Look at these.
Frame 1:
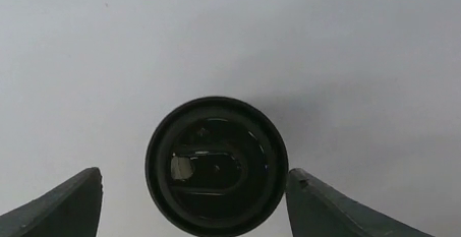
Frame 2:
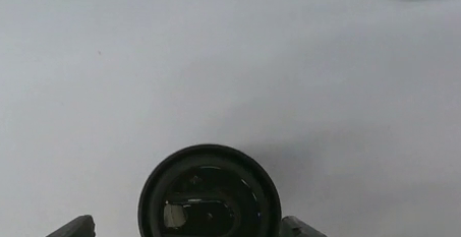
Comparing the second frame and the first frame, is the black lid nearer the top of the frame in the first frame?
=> yes
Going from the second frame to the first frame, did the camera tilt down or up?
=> down
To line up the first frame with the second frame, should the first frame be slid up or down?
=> down
